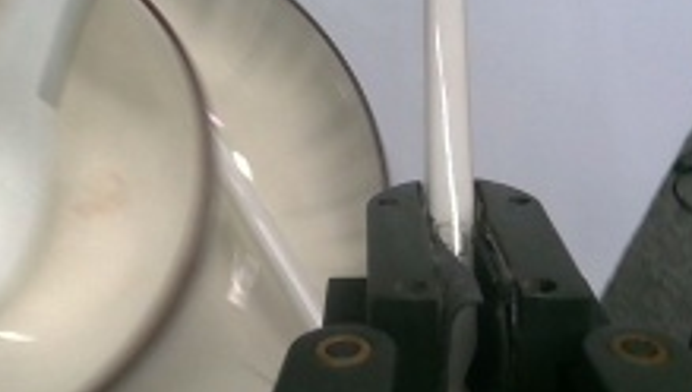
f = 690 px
I need the actual distance from point <579, 55> to point <352, 159>, not the on-screen one. (in centimeters)
Answer: I'd say 9.7 cm.
Which is farther away in this picture, point <175, 134> or point <431, 295>?
Answer: That would be point <175, 134>.
What's the distance to point <71, 90> from the camera position? (in centimeters)
Answer: About 18.5 cm from the camera.
Quick one: point <579, 55> nearer the lens than point <352, 159>?
Answer: No.
Point <308, 26> is how far from the camera? (in centimeters)
Answer: I'd say 19.8 cm.
Point <431, 295> to point <175, 134>, how far? (in centimeters)
Answer: Roughly 11.6 cm in a straight line.
From this vantage point, how far off is point <77, 279>? (in centimeters)
Answer: 18.4 cm from the camera.
Work out how far point <77, 279> is from point <308, 26>. (in centimeters)
Answer: The distance is about 9.3 cm.
